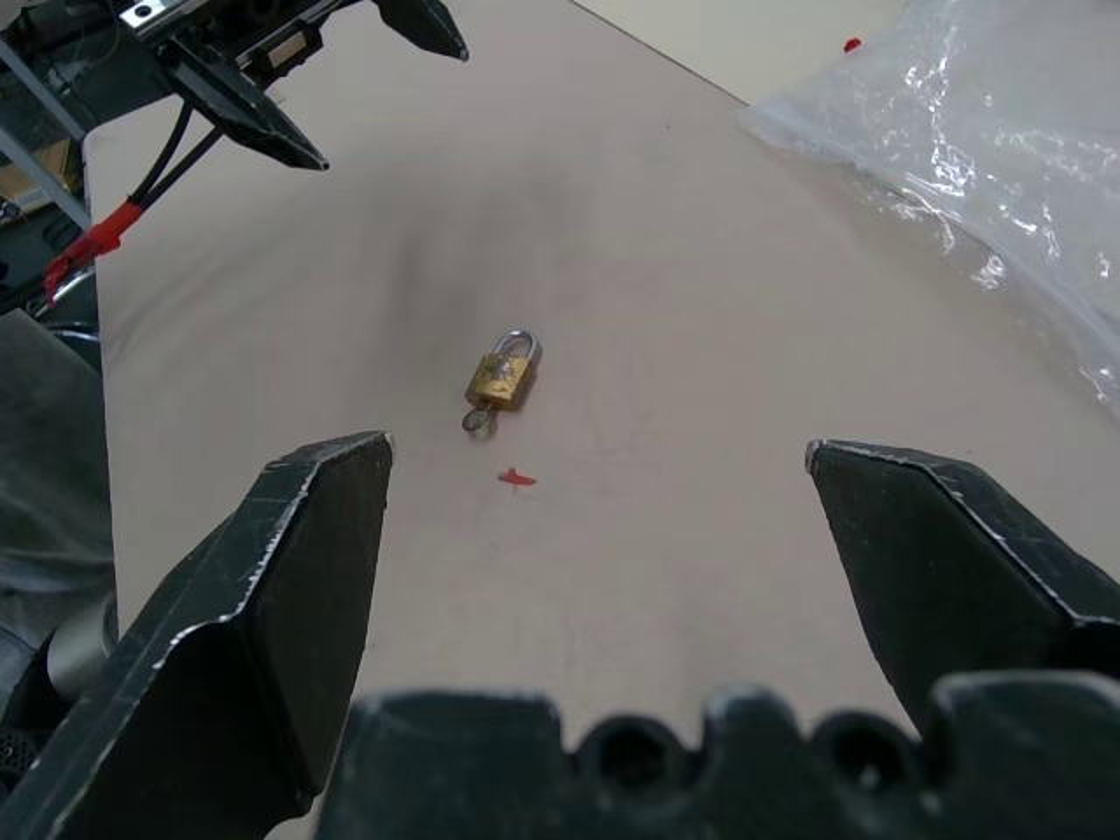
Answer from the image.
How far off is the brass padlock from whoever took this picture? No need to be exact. From the viewpoint of this photo, the brass padlock is 29 centimeters away.
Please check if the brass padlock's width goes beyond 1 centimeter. yes
